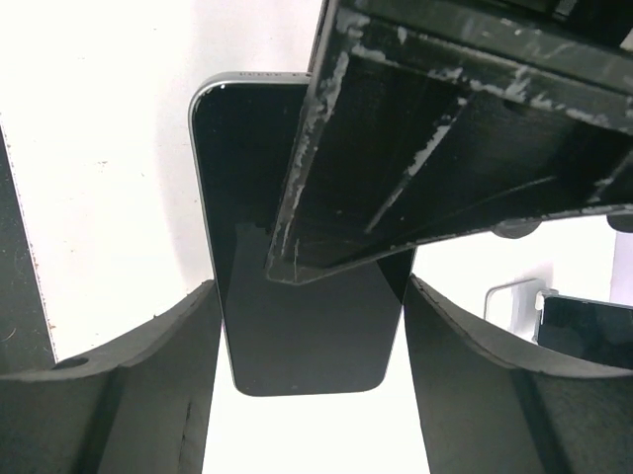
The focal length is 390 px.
The estimated depth of pixel x=116, y=303 from the camera is 9.2 inches.
As the crow flies, pixel x=78, y=273 to the phone located at x=298, y=337 is 5.8 inches.
Between pixel x=225, y=77 and pixel x=359, y=210, the distance is 2.0 inches.
Relative to the camera, the phone located at x=298, y=337 sits at a depth of 6.1 inches.
A string stretched from pixel x=116, y=303 to pixel x=217, y=309 would measure 5.4 inches.
Depth-wise, of pixel x=182, y=247 and pixel x=217, y=309, the nearer is pixel x=217, y=309.
The distance separating pixel x=109, y=157 and pixel x=182, y=247 is roughly 2.7 inches.
